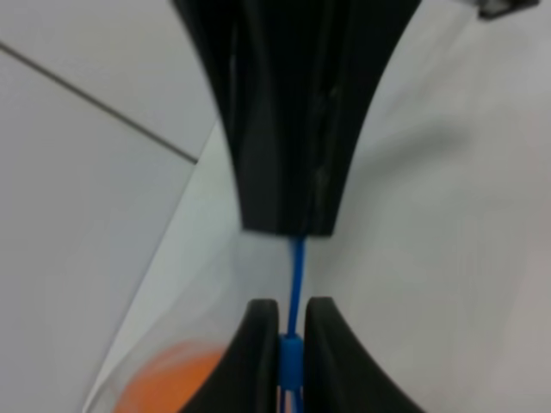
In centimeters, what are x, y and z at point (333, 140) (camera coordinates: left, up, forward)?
(-1.4, 1.8, 13.5)

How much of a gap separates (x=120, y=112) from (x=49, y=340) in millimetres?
244

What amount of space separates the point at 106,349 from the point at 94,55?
0.979 ft

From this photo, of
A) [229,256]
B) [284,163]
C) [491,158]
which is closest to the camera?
[284,163]

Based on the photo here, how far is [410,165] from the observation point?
0.322 m

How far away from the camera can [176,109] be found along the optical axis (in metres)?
0.598

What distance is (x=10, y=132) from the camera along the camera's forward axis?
1.611 ft

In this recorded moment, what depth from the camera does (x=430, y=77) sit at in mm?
348

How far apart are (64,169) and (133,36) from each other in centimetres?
16.3

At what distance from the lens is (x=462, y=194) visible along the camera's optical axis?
0.913 ft

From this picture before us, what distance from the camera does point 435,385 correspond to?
23.7 cm

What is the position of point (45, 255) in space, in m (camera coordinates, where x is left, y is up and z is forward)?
(0.215, -0.042, 0.483)

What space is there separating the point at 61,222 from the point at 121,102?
14.8 centimetres

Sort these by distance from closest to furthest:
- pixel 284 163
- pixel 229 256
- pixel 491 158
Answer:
pixel 284 163, pixel 491 158, pixel 229 256

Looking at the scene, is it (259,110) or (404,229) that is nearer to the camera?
(259,110)

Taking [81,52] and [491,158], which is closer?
[491,158]

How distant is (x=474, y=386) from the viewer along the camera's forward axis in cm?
22.3

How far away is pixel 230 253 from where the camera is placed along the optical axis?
43.7 centimetres

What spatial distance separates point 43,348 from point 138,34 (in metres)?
0.332

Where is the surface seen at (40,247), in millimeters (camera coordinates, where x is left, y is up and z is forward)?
(220, -34, 482)

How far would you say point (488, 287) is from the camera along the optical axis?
0.788ft

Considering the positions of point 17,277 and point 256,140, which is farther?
point 17,277

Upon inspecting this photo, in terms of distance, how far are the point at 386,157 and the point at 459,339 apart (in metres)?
0.141
